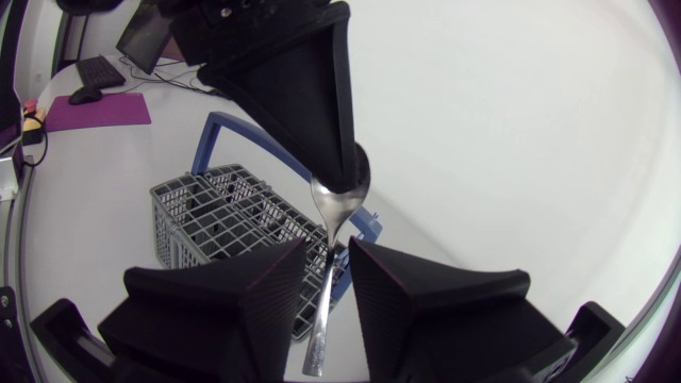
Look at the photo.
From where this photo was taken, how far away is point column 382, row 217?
That's 66.6 cm.
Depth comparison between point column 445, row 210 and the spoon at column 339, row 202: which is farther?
I think point column 445, row 210.
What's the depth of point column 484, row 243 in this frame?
The depth is 59.3 cm.
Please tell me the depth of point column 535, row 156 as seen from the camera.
Somewhere near 48.3 cm.
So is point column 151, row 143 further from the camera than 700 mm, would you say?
No
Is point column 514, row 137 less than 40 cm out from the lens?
No
